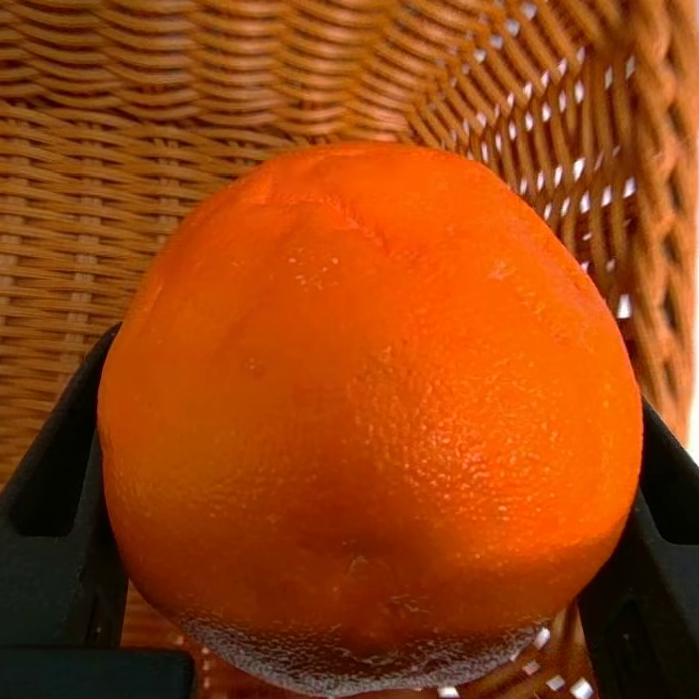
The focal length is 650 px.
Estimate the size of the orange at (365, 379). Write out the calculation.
Physical size: about 6.6 cm
Edges: (342, 146), (396, 687)
Size in the image = sqrt((396 - 342)^2 + (687 - 146)^2) = 544 px
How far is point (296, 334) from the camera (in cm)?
6.7
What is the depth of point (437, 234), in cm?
7.2
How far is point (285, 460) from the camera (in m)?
0.07
